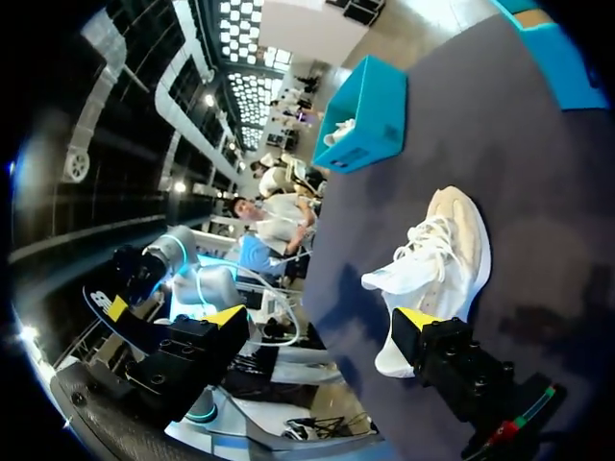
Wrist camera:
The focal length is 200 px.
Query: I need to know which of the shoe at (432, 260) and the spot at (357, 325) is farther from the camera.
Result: the spot at (357, 325)
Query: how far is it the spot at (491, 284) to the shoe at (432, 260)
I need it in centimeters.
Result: 11.0 centimeters
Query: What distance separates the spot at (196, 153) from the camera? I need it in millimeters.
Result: 6077 millimeters
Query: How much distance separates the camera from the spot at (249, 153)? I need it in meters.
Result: 7.276 meters
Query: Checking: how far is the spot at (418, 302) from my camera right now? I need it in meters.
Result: 0.200 meters
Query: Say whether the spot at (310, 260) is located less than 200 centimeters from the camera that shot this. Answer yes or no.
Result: yes
